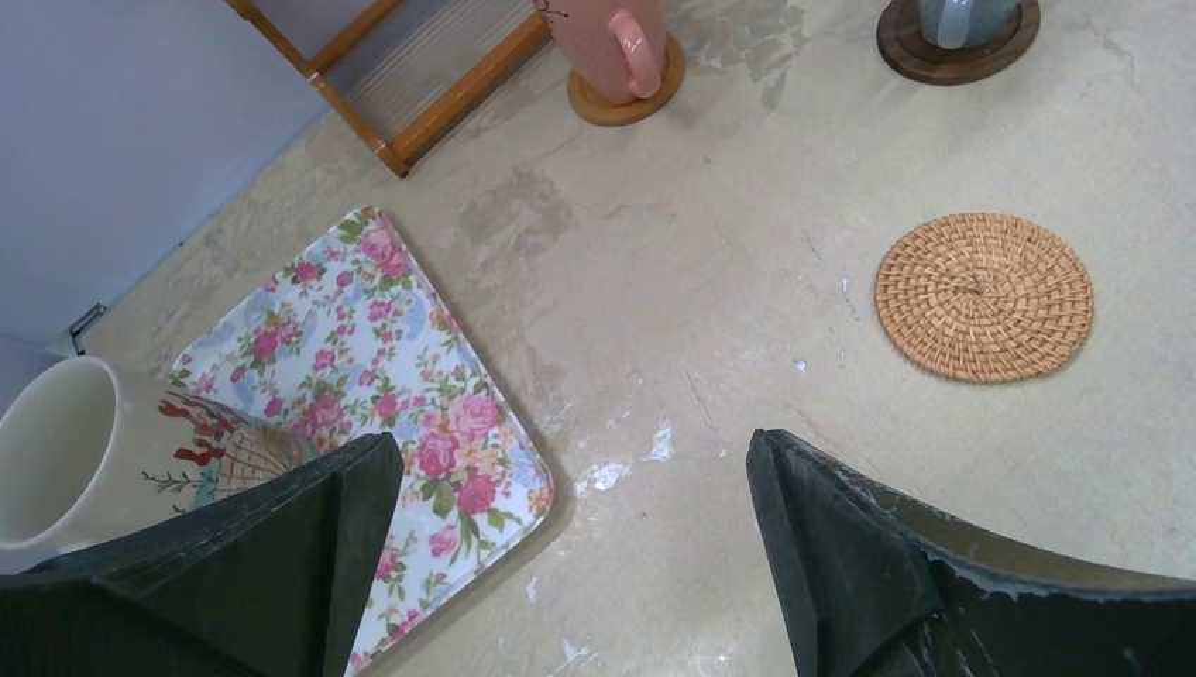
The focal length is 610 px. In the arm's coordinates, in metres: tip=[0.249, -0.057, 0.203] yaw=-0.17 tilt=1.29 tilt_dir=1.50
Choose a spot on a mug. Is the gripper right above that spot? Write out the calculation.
Mug: at (126, 450)
Spot straight below the gripper: (712, 542)
Offset right in the picture ~ -0.246 m
Offset up in the picture ~ 0.033 m
Picture right, in the arm's axes = (cos(yaw), sin(yaw)) = (cos(-0.17), sin(-0.17)) = (0.986, -0.169)
Picture up, in the arm's axes = (-sin(yaw), cos(yaw)) = (0.169, 0.986)
Move = offset right * picture right + offset up * picture up = -0.246 * (0.986, -0.169) + 0.033 * (0.169, 0.986) = (-0.237, 0.074) m
New position = tip + move = (0.249, -0.057) + (-0.237, 0.074) = (0.012, 0.017) m
Length of the move = sqrt((-0.237)**2 + 0.074**2) = 0.248 m
Lined up (within 0.02 m)? 0.248 >= 0.02, so no
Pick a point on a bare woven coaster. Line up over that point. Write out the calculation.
Bare woven coaster: at (982, 278)
Spot straight below the gripper: (712, 542)
Offset right in the picture ~ 0.151 m
Offset up in the picture ~ 0.123 m
Picture right, in the arm's axes = (cos(yaw), sin(yaw)) = (cos(-0.17), sin(-0.17)) = (0.986, -0.169)
Picture up, in the arm's axes = (-sin(yaw), cos(yaw)) = (0.169, 0.986)
Move = offset right * picture right + offset up * picture up = 0.151 * (0.986, -0.169) + 0.123 * (0.169, 0.986) = (0.170, 0.096) m
New position = tip + move = (0.249, -0.057) + (0.170, 0.096) = (0.419, 0.039) m
Length of the move = sqrt(0.170**2 + 0.096**2) = 0.195 m
Already lined up (within 0.02 m)? 0.195 >= 0.02, so no
